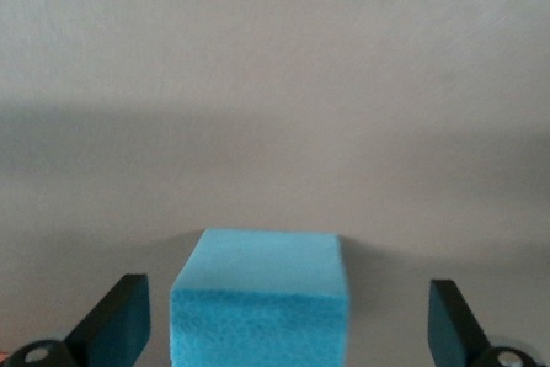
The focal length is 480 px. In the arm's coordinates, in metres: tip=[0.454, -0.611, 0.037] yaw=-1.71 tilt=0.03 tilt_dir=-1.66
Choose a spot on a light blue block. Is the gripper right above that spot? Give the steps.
Light blue block: at (260, 297)
Going straight down, the gripper lands at: (290, 303)
Error right in the image: about -0.008 m
Error up in the image: about 0.013 m
Image right, in the arm's axes = (cos(yaw), sin(yaw)) = (cos(-1.71), sin(-1.71)) = (-0.139, -0.990)
Image up, in the arm's axes = (-sin(yaw), cos(yaw)) = (0.990, -0.139)
Move = error right * image right + error up * image up = -0.008 * (-0.139, -0.990) + 0.013 * (0.990, -0.139) = (0.014, 0.006) m
New position = tip + move = (0.454, -0.611) + (0.014, 0.006) = (0.468, -0.605) m
Length of the move = sqrt(0.014^2 + 0.006^2) = 0.015 m
Lined up (within 0.02 m)? 0.015 < 0.02, so yes
